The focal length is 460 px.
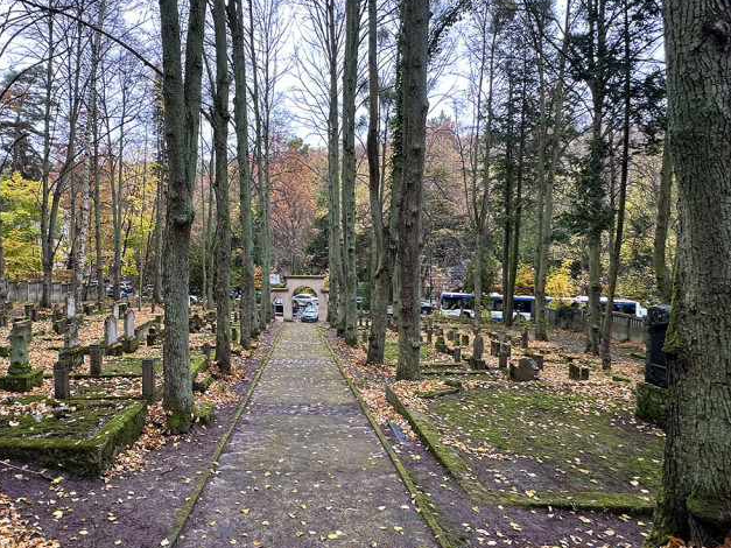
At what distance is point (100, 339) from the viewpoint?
1210 centimetres

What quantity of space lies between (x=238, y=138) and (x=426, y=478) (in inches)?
389

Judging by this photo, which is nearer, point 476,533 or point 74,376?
point 476,533

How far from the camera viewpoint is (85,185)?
1695 centimetres

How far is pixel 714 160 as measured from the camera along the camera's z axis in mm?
3297

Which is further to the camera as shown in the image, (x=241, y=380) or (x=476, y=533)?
(x=241, y=380)

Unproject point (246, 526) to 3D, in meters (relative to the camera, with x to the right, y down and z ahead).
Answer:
(-1.11, 2.26, 4.08)

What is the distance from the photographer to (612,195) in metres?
15.2

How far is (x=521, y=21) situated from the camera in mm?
17298

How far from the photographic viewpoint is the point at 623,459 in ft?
21.3

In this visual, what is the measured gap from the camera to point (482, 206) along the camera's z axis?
22.8 meters

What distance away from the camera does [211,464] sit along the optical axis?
538 centimetres

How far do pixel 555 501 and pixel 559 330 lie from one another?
24.1 metres

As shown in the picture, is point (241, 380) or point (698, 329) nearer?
point (698, 329)

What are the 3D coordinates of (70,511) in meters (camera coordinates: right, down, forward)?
(-2.71, 2.17, 3.88)

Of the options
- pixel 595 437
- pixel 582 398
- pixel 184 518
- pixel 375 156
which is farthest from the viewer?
pixel 375 156

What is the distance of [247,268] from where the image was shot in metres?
13.6

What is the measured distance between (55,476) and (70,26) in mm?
14771

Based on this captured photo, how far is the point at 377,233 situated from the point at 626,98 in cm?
764

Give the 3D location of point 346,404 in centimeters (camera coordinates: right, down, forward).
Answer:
(-46, 244, 887)

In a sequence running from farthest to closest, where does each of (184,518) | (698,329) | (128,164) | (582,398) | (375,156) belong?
(128,164)
(375,156)
(582,398)
(184,518)
(698,329)

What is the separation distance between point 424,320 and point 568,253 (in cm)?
1009

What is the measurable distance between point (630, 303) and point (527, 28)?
2256 centimetres
